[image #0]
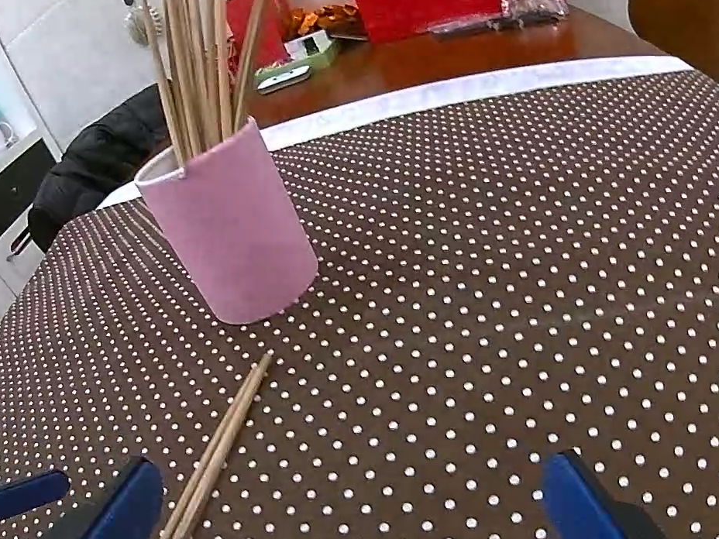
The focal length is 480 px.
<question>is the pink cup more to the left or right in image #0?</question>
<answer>left</answer>
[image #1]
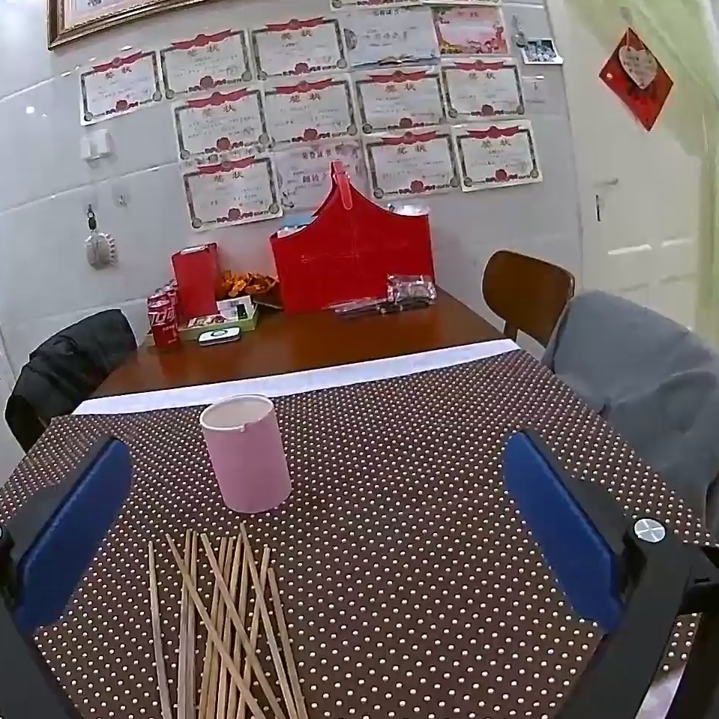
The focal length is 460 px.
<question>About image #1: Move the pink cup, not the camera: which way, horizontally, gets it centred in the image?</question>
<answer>right</answer>
